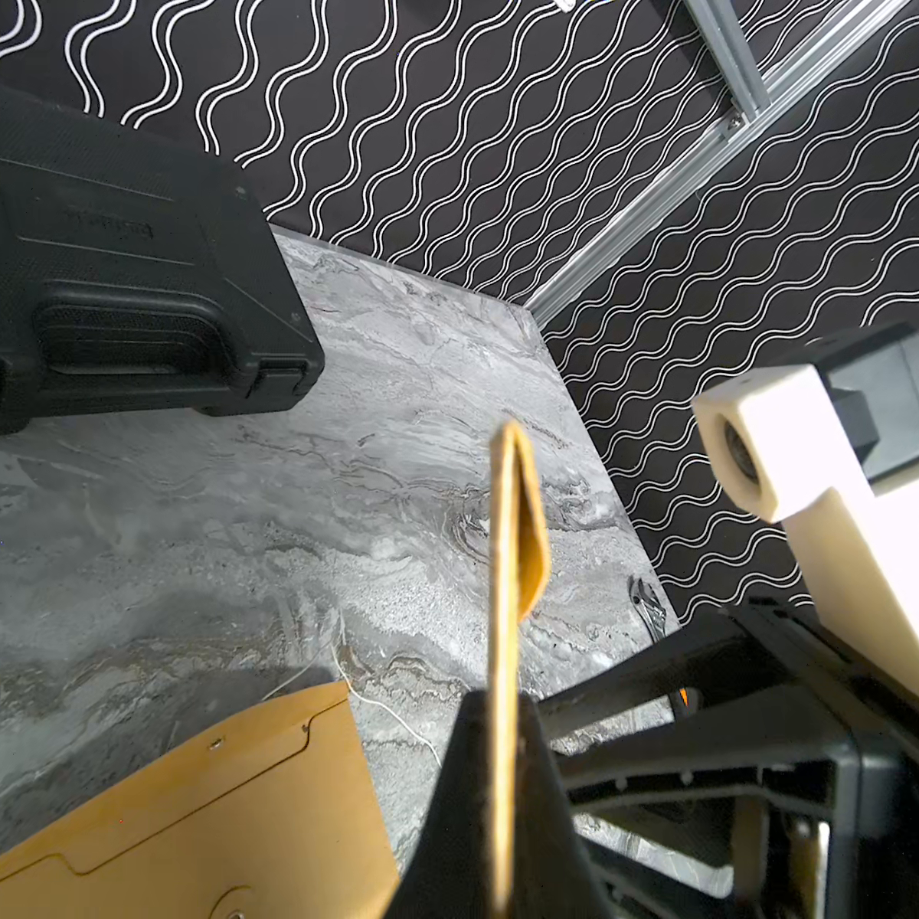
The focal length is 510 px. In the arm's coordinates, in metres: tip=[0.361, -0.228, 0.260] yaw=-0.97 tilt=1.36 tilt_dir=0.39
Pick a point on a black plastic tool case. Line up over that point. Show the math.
Black plastic tool case: at (27, 263)
Going straight down, the gripper lands at: (108, 884)
Error right in the image ≈ -0.157 m
Error up in the image ≈ 0.197 m
Image right, in the arm's axes = (cos(yaw), sin(yaw)) = (cos(-0.97), sin(-0.97)) = (0.565, -0.825)
Image up, in the arm's axes = (-sin(yaw), cos(yaw)) = (0.825, 0.565)
Move = error right × image right + error up × image up = -0.157 × (0.565, -0.825) + 0.197 × (0.825, 0.565) = (0.074, 0.241) m
New position = tip + move = (0.361, -0.228) + (0.074, 0.241) = (0.435, 0.013) m
Length of the move = √(0.074² + 0.241²) = 0.252 m
Lined up already (within 0.02 m)? 0.252 ≥ 0.02, so no
